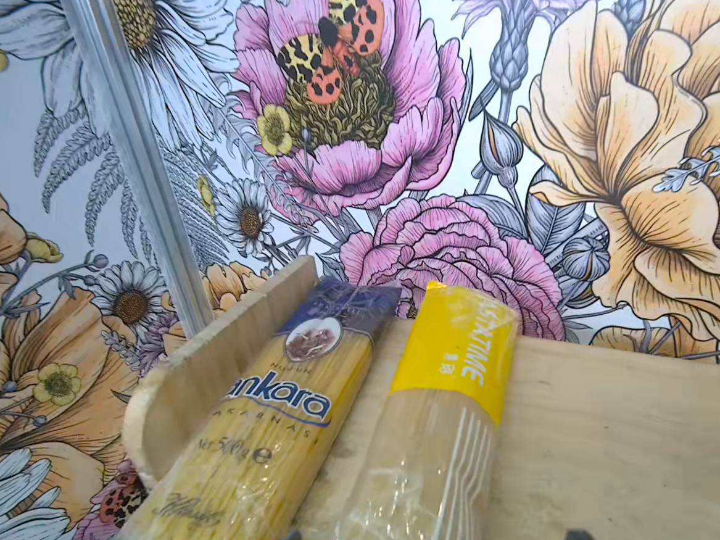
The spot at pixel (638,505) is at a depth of 19.2 centimeters.
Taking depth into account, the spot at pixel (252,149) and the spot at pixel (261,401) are 45.3 centimeters apart.
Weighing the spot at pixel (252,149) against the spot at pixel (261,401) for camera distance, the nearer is the spot at pixel (261,401).
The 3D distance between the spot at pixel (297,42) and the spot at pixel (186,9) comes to 16.8 centimeters.
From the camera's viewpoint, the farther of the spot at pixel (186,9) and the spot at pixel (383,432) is the spot at pixel (186,9).
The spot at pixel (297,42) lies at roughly 54.3 centimeters from the camera.
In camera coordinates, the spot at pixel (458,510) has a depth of 17.7 centimeters.
